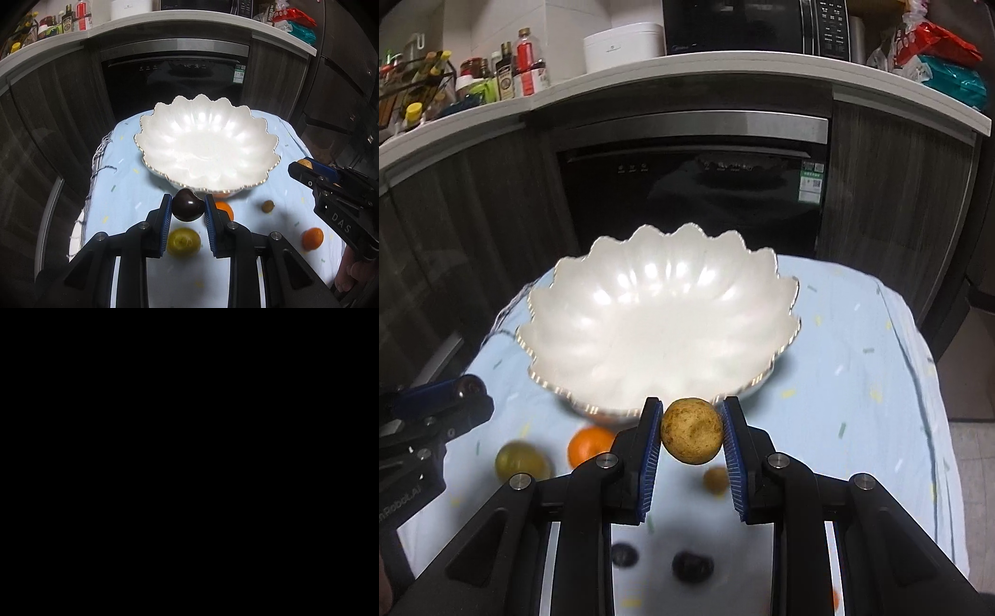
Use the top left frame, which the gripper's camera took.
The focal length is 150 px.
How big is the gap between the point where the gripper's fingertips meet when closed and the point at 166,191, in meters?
0.126

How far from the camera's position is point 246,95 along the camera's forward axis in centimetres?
55.4

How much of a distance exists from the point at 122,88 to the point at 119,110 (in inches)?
4.51

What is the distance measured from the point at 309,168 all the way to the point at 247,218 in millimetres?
141

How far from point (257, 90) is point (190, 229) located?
24.36 inches

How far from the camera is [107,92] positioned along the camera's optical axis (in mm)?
512

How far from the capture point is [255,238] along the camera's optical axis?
68mm

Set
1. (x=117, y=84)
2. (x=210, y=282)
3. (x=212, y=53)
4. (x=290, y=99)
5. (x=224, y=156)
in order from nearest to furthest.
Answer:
(x=210, y=282) < (x=224, y=156) < (x=212, y=53) < (x=117, y=84) < (x=290, y=99)

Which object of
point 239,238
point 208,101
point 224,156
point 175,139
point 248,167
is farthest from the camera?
point 208,101

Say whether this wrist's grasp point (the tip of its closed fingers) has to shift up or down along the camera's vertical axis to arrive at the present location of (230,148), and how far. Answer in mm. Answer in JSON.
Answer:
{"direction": "up", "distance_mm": 66}

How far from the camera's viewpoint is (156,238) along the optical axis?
69mm

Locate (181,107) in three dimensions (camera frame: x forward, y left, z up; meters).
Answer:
(0.346, 0.015, 0.138)

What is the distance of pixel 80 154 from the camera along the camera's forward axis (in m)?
0.426

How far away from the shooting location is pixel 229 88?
533mm

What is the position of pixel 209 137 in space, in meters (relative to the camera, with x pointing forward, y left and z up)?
(0.339, -0.052, 0.058)

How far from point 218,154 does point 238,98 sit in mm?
407

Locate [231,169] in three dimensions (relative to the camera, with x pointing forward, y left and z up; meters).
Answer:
(0.277, -0.087, -0.015)

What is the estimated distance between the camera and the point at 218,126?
361 mm

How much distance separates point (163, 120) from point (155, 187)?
0.155 meters

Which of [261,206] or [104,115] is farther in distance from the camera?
[104,115]

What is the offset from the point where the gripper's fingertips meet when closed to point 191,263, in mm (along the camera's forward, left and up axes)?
(42, -6, -111)

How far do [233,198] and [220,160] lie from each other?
8.5cm

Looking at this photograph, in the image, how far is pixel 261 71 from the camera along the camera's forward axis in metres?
0.459

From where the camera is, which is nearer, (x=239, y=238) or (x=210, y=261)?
(x=239, y=238)

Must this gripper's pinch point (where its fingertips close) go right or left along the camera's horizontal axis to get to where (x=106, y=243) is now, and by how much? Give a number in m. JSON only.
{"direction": "left", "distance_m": 0.043}

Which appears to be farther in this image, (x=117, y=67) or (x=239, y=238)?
(x=117, y=67)

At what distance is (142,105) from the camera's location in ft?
1.929
